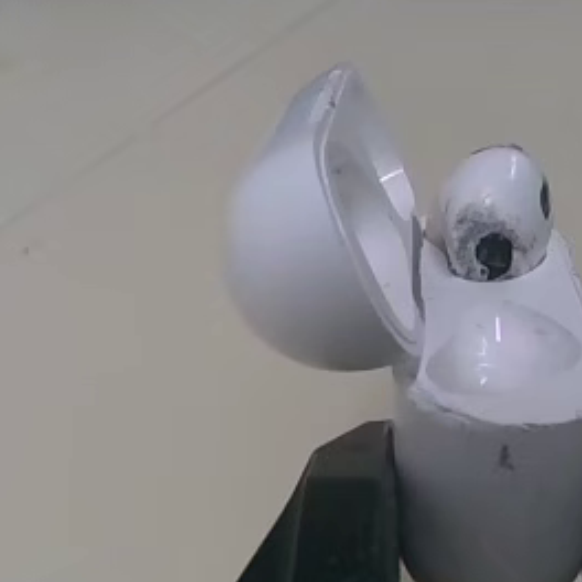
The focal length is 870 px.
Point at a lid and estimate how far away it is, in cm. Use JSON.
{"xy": [325, 228], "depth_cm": 7.3}
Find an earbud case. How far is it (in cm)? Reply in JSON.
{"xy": [501, 364], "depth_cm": 7.6}
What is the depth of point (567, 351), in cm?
7.8
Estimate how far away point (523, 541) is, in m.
0.08
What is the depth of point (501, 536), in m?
0.08
